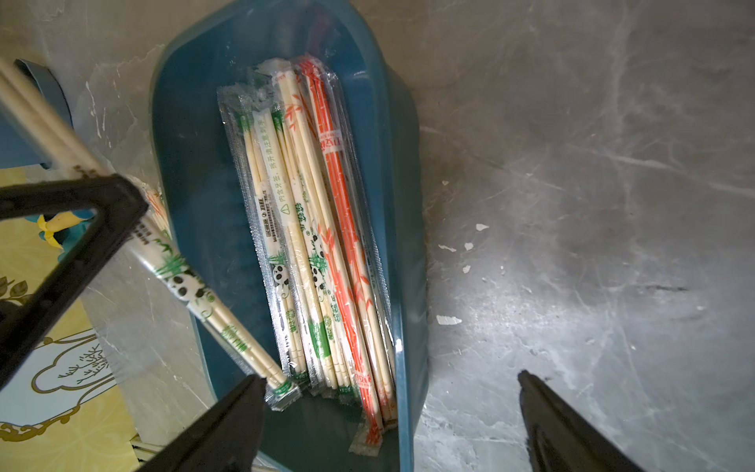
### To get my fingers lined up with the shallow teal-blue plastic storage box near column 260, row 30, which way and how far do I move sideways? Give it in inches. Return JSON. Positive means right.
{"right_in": -2.5}

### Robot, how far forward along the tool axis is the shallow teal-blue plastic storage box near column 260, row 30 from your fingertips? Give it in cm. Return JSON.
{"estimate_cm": 10.0}

